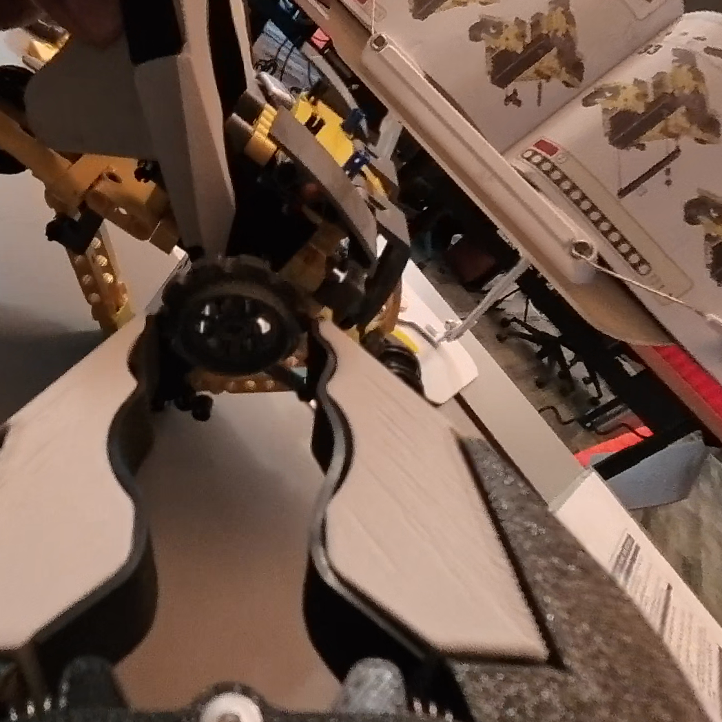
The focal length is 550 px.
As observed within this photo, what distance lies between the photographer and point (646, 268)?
354 mm

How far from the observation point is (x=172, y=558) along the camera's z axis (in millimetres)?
181

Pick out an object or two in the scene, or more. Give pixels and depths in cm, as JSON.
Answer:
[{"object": "open instruction booklet", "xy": [583, 71], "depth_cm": 37.4}, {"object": "vehicle", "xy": [96, 185], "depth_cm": 15.9}, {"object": "wheel", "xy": [229, 328], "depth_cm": 13.6}]

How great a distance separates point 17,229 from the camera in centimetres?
22.3

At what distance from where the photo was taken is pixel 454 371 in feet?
1.675

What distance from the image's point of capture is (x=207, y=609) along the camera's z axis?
17.9 cm

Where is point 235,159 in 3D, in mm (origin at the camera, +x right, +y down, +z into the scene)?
(-40, -62, 166)

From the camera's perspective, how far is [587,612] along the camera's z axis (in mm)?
73

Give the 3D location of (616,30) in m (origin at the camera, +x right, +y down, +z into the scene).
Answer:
(0.140, -0.194, 0.372)

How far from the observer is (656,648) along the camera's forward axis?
71 mm

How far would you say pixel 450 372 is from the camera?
1.648 feet

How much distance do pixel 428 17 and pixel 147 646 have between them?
40.4 cm
